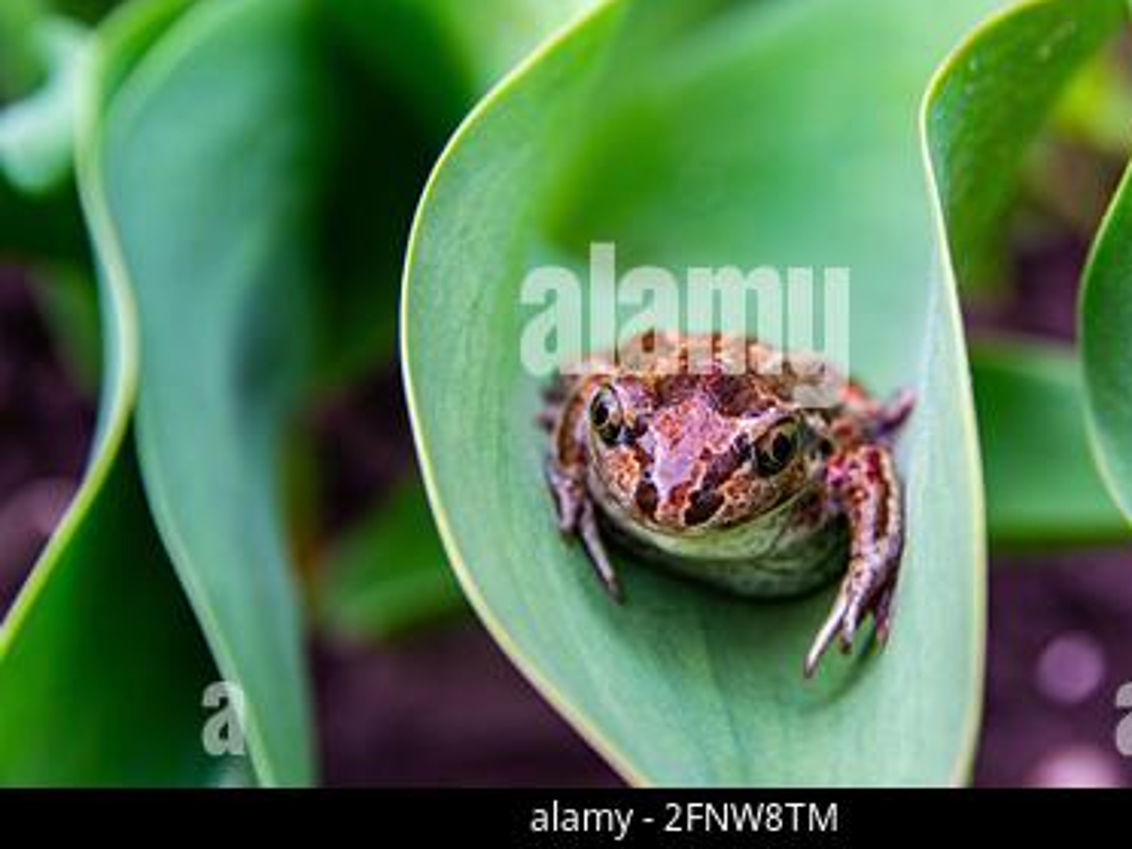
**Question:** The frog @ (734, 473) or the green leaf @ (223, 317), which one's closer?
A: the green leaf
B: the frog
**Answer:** B: the frog

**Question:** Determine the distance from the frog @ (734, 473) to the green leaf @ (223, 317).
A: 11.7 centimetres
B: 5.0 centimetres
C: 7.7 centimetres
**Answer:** C: 7.7 centimetres

